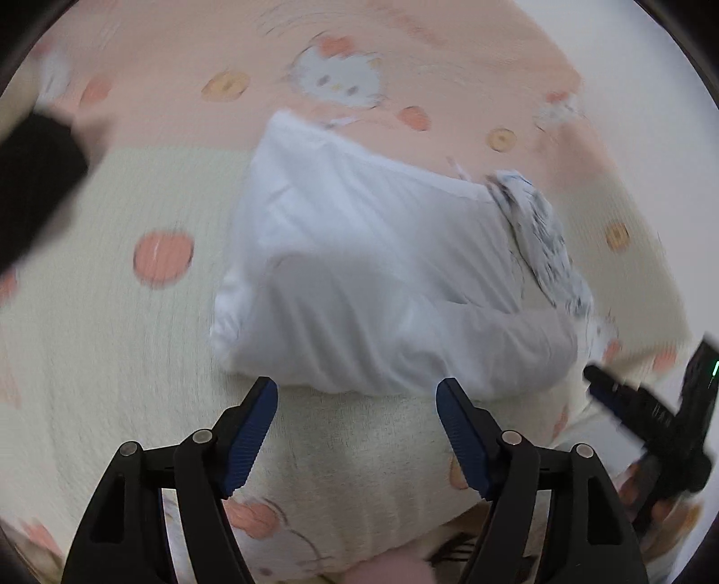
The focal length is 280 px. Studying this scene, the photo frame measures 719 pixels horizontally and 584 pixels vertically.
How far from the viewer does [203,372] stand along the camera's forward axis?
0.490 ft

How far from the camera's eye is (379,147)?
335mm

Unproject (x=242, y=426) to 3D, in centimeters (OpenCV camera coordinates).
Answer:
(-3.4, 3.7, 7.1)

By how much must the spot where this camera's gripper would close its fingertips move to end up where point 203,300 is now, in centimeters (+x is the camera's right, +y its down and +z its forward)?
(-10.4, -3.6, 3.6)

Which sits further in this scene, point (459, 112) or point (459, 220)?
point (459, 112)

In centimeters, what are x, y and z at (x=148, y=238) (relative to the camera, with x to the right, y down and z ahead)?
(-16.1, -4.9, 16.4)

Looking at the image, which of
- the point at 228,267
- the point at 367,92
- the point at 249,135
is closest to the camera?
the point at 228,267

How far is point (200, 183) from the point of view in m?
0.20

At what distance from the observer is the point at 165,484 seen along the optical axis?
0.165ft

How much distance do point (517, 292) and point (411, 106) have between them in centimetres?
39.6

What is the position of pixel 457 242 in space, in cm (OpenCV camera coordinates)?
(11.5, -6.8, 29.4)

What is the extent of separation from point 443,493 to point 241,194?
31.0 cm

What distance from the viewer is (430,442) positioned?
0.20 metres

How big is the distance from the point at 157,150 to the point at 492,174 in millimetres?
549

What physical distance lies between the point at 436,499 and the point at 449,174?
41.4 centimetres

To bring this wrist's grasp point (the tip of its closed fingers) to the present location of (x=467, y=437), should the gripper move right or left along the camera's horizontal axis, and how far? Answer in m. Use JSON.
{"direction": "right", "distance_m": 0.035}

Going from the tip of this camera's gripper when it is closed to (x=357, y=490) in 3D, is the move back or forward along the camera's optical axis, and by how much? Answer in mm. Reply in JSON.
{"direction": "forward", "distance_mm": 30}

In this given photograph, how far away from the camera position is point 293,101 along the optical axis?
322 millimetres

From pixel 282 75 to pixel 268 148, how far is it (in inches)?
8.13

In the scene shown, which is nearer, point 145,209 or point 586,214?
point 145,209

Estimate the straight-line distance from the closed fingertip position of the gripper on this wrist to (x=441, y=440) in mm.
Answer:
126

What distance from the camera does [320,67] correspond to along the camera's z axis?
1.085ft

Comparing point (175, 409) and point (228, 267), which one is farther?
point (228, 267)

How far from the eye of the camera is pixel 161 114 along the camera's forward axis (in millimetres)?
220

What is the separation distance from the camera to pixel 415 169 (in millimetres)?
340

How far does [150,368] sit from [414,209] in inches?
11.43

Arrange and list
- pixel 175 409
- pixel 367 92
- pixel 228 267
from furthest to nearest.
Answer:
pixel 367 92
pixel 228 267
pixel 175 409
